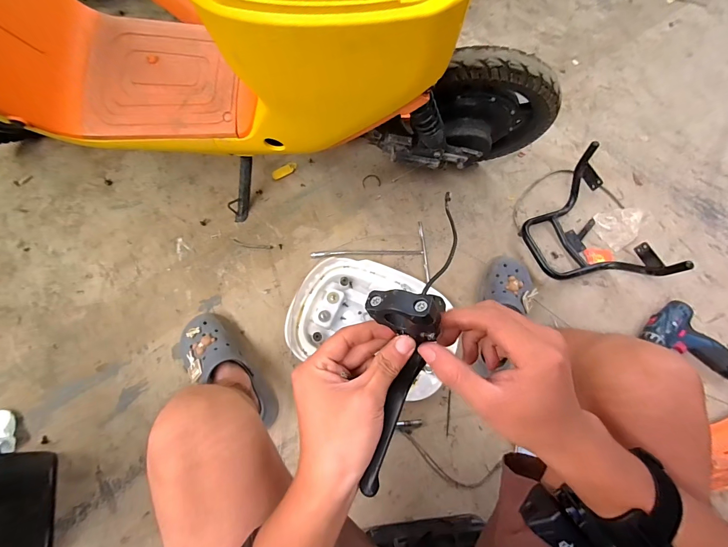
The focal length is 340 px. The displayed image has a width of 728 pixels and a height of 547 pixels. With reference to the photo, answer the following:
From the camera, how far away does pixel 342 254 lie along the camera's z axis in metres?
0.822

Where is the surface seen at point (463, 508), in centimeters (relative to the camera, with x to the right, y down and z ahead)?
(18.5, 43.6, 62.5)

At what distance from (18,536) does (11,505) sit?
47 millimetres

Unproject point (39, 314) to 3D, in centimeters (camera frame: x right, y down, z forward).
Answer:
(-70.7, 9.0, 73.1)

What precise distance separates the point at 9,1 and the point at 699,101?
172.4 cm

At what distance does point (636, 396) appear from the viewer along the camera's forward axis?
0.962ft

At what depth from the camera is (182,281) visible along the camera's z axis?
31.11 inches

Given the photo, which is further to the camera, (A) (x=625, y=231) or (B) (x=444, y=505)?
(A) (x=625, y=231)

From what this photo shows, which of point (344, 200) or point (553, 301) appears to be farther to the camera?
point (344, 200)

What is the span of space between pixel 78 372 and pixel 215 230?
0.408 meters

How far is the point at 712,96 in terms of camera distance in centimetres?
104.5

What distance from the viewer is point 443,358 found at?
23.5cm

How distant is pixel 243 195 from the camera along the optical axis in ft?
2.764

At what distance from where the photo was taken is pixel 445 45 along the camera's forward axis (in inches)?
16.18

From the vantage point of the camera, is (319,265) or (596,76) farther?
(596,76)

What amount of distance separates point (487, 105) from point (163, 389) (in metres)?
0.872

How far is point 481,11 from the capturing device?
119.8 cm

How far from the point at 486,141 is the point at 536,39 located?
761 mm

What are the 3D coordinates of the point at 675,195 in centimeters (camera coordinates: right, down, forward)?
(84.2, -21.1, 90.8)

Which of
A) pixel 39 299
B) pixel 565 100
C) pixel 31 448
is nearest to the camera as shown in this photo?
pixel 31 448

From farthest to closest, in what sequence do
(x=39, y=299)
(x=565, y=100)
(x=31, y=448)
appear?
(x=565, y=100) → (x=39, y=299) → (x=31, y=448)

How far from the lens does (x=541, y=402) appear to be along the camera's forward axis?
0.221m

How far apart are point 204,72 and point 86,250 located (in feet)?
1.662
